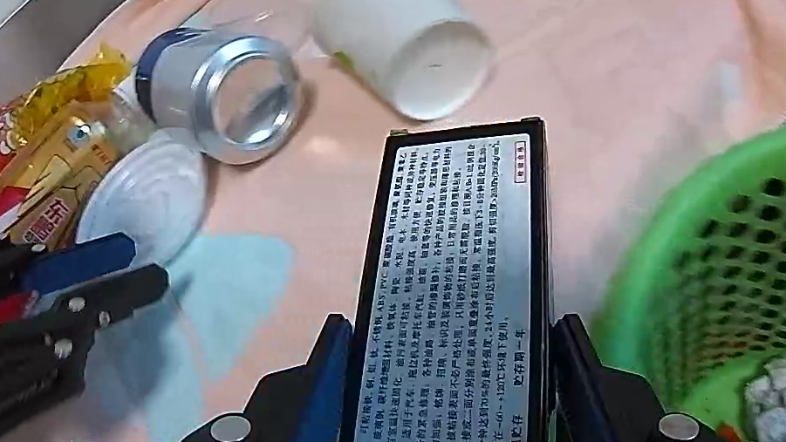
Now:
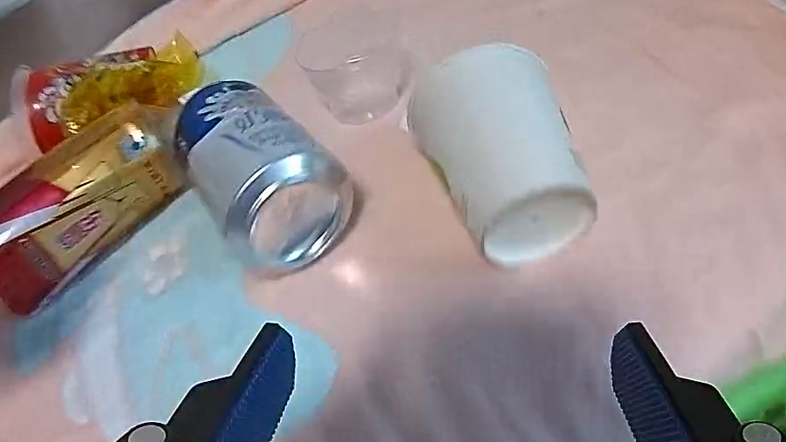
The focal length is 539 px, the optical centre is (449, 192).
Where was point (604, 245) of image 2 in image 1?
[513, 83]
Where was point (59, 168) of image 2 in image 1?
[18, 171]
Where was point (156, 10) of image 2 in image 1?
[79, 45]
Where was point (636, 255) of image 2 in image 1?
[545, 82]
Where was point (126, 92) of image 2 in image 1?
[66, 101]
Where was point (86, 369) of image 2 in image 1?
hidden
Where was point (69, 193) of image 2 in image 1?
[29, 191]
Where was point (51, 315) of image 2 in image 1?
hidden
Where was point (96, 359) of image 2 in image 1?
hidden
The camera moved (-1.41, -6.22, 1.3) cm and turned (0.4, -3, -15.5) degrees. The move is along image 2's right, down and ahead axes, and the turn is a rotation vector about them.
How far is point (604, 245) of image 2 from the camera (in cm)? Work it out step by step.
Match in image 1: (513, 83)
Lens distortion: small
Corrected for the turn = (513, 83) rotated by (-0.4, 3, 15.5) degrees = (568, 111)
Shift in y = 111 − 245 = -134 px
Pixels from centre = 111 − 192 = -81 px
Depth = (focal length × move down − pixels from centre × move ahead) / shift = (539 × (-6.22) − (-81) × 1.3) / (-134) = (-3352.58 − (-105.3)) / (-134) = -3247.28 / (-134) = 24.2 cm
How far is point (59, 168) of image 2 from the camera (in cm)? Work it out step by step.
Match in image 1: (18, 171)
Lens distortion: too large to triangulate
Depth by eye ≈ 24.1 cm
